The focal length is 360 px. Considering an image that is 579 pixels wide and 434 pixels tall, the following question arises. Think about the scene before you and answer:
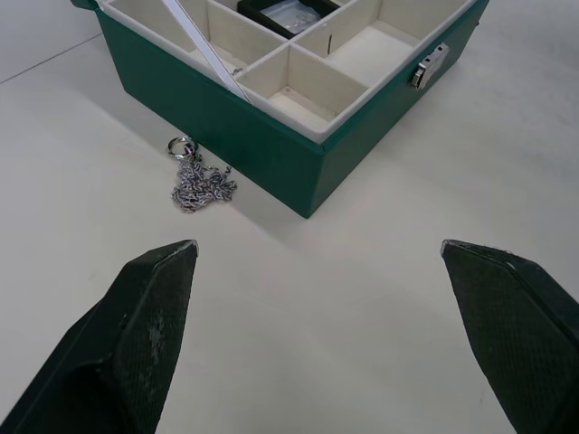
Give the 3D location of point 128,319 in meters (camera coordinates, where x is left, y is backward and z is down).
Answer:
(0.028, -0.060, 0.018)

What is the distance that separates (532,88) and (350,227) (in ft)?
0.731

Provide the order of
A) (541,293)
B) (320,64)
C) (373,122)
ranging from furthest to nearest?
(320,64), (373,122), (541,293)

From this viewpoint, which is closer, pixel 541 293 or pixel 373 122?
pixel 541 293

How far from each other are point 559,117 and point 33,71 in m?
0.414

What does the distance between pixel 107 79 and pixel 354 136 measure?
201mm

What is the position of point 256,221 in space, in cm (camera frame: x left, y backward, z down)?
(2.0, -21.1, 0.3)

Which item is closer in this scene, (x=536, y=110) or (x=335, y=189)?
(x=335, y=189)

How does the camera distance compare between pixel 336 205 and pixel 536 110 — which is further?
pixel 536 110

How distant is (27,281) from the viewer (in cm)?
18.5

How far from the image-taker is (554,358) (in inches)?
2.38

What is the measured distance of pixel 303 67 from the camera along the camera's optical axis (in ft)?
0.809

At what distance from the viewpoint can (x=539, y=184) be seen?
239mm

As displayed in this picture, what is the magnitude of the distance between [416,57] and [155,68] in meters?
0.157

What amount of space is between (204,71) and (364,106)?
0.086 meters

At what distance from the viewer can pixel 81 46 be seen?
0.947 feet

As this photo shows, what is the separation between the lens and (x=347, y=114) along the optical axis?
178 mm

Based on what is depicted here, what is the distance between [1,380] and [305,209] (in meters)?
0.166

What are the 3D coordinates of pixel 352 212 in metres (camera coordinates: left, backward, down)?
(-0.038, -0.219, -0.003)

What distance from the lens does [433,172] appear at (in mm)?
240

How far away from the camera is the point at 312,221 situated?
21.3 centimetres

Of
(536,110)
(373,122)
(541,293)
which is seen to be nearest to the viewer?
(541,293)

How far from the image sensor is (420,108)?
0.906 feet
